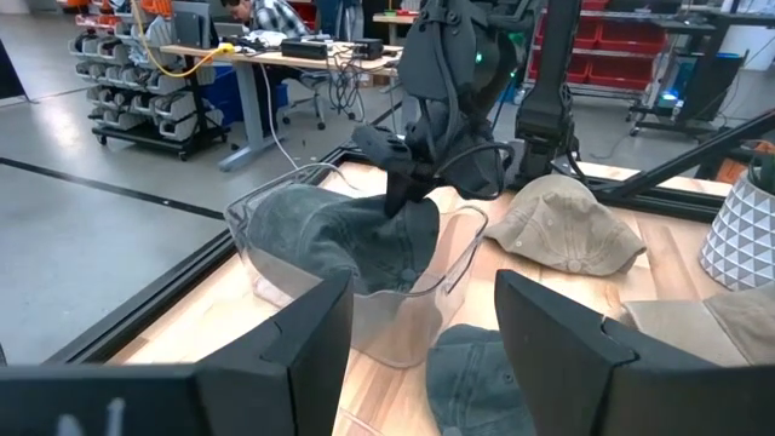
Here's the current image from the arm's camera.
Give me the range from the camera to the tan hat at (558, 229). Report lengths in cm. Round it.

54 cm

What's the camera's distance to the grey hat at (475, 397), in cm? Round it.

32 cm

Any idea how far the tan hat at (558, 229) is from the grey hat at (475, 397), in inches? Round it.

12 in

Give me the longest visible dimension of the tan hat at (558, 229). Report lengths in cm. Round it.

18 cm

